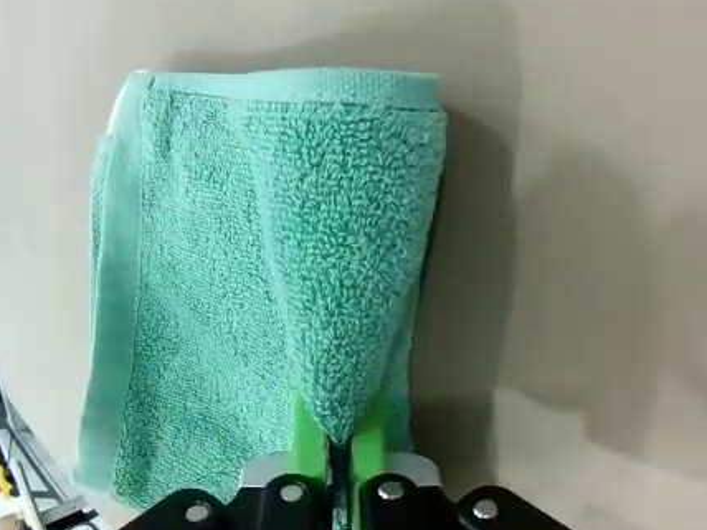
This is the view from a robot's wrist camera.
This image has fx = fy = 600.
The point at 344,263 has a depth from the camera of 12.7 centimetres.
Measured in 3D, the distance from the point at 549,190 to the point at 344,263 is 5.0 centimetres.
From the viewpoint of this photo, the point at 544,335 is 14.2 centimetres away.
